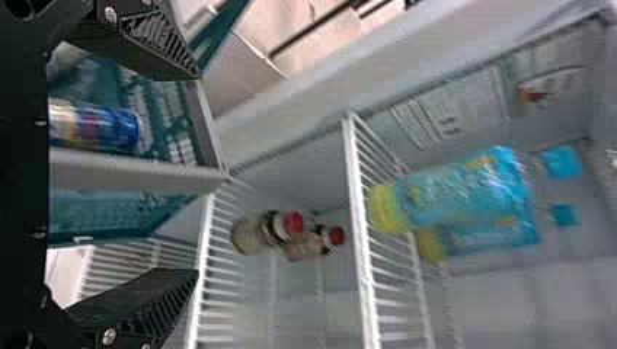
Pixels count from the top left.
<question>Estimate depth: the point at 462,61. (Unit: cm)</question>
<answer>From the lens, the point at 462,61 is about 37.7 cm away.</answer>
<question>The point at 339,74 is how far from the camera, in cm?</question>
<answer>Along the camera's viewing axis, the point at 339,74 is 39.3 cm out.</answer>
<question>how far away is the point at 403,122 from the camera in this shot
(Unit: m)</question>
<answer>In this image, the depth of the point at 403,122 is roughly 0.481 m.</answer>
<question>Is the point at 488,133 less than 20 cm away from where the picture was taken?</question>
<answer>no</answer>
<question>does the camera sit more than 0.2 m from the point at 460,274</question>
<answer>yes</answer>
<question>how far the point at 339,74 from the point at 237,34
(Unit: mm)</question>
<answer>From the point at 339,74 to the point at 237,34 it is 956 mm.</answer>
